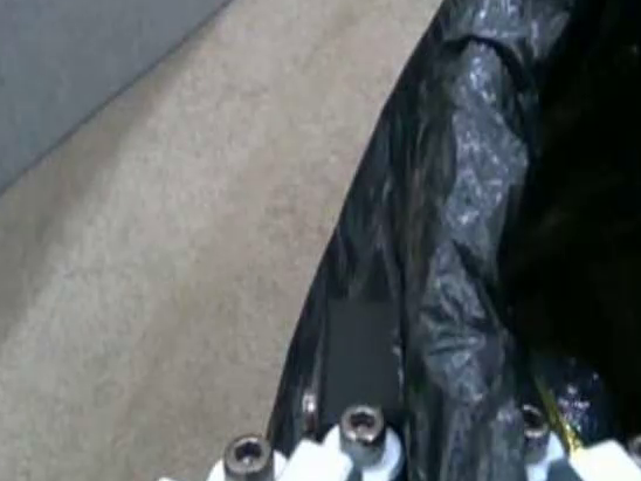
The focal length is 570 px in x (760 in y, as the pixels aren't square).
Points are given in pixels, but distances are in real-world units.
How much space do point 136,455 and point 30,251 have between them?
18.5 centimetres

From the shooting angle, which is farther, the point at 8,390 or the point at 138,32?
the point at 138,32

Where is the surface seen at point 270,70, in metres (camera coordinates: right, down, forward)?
(-0.054, -0.141, 0.650)

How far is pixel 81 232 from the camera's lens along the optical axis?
0.531 meters

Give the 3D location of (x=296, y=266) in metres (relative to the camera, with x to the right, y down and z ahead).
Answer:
(-0.021, 0.018, 0.522)

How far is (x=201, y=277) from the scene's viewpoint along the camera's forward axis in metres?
0.512

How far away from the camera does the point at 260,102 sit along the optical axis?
62.4 centimetres

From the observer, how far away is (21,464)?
426 mm

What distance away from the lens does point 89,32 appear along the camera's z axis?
54.4 cm

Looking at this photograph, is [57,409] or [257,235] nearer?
[57,409]

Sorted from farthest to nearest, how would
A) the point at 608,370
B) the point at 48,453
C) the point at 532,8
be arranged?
the point at 48,453
the point at 608,370
the point at 532,8

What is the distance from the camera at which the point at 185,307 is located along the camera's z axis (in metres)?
0.497

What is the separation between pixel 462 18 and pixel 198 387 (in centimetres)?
38.1

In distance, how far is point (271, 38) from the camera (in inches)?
26.68

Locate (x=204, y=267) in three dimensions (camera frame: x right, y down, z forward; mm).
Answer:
(-103, 19, 518)

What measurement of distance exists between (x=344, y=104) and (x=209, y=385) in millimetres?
284

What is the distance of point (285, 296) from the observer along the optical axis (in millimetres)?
505

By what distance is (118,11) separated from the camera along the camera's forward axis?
1.851 ft

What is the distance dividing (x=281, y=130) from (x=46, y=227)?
0.233 meters

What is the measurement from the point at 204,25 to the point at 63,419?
374 millimetres

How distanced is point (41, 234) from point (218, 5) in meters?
0.285

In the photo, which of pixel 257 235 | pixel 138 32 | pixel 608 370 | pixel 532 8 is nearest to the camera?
pixel 532 8

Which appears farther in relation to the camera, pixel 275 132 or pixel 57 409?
pixel 275 132
